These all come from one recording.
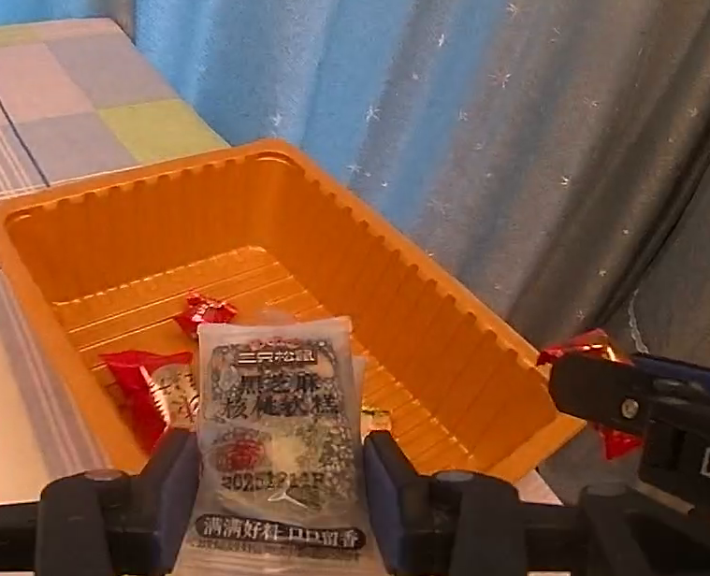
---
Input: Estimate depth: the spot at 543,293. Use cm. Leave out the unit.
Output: 146.0
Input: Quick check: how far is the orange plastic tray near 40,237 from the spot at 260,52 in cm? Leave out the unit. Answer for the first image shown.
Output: 59.0
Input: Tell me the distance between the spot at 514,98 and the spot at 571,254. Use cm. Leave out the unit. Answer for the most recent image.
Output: 43.7
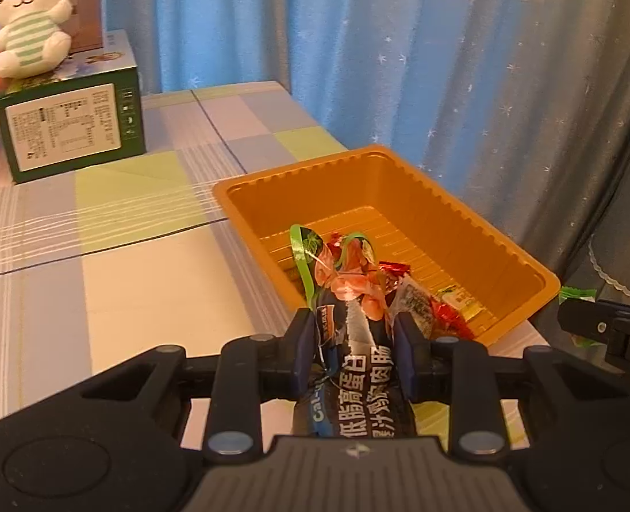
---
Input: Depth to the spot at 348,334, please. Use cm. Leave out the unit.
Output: 14.1
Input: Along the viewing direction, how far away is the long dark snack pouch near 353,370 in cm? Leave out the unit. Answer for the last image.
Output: 13.3
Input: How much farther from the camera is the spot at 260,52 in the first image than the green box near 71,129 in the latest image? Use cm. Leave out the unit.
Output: 39.6
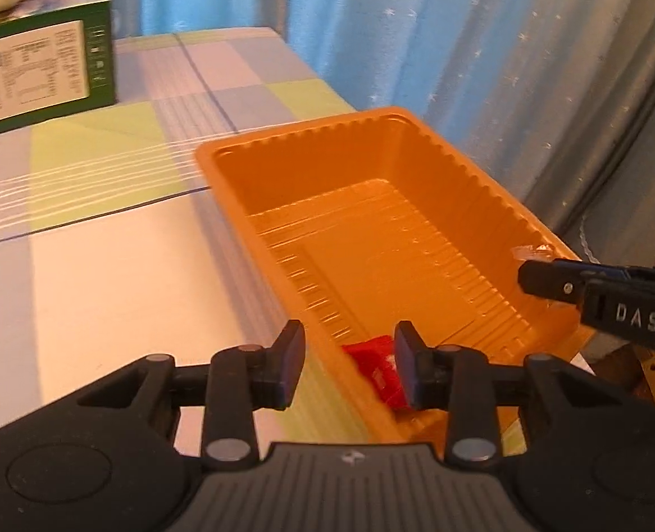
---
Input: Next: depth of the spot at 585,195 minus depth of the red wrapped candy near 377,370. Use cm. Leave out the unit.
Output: 88.5
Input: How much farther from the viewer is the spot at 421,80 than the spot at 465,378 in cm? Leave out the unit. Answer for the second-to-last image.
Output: 81.4
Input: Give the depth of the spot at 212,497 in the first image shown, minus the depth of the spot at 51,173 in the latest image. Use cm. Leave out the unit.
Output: -19.4
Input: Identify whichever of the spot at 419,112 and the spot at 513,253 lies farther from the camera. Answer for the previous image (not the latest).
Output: spot at 419,112
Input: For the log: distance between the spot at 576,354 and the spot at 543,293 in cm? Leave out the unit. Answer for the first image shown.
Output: 130.5
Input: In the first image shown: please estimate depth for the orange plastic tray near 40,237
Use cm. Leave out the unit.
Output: 35.8
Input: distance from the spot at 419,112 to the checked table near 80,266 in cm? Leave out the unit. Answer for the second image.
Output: 83.7
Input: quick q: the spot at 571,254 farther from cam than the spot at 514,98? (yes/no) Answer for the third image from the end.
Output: yes
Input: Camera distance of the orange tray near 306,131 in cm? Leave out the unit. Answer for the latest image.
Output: 33.4
